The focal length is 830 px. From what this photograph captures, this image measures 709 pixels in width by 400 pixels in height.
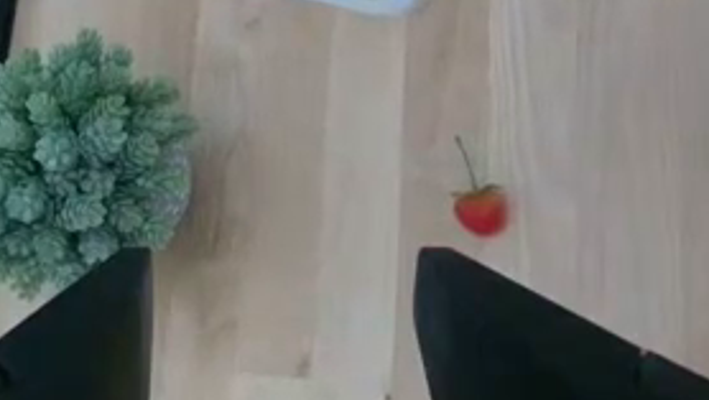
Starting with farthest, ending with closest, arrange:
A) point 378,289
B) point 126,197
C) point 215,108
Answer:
point 215,108
point 378,289
point 126,197

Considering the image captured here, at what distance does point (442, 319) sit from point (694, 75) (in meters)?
0.394

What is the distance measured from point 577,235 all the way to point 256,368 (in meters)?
0.192

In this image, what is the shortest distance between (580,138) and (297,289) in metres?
0.176

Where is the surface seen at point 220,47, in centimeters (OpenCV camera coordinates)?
(-8.9, -10.1, 53.2)

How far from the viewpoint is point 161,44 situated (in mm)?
546

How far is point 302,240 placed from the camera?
0.492 metres

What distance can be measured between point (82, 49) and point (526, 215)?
0.854 feet

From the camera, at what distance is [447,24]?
492 mm

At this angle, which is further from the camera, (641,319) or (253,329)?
(253,329)

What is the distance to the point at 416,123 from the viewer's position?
486mm

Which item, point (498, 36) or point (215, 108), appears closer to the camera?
point (498, 36)

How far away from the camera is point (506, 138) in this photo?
470 mm

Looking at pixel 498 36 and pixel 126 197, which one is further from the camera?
pixel 498 36

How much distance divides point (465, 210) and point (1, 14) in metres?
0.371

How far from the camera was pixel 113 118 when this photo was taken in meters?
0.413

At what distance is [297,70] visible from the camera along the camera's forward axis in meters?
0.513

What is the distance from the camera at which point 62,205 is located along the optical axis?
1.322 ft

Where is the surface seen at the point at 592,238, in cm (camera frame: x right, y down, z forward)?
(11.9, 1.9, 45.0)

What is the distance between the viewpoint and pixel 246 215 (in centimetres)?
50.5

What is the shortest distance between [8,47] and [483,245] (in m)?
0.374

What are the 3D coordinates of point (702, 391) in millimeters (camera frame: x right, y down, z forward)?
(28, 15, 74)

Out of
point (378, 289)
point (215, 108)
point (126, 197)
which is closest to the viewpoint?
point (126, 197)
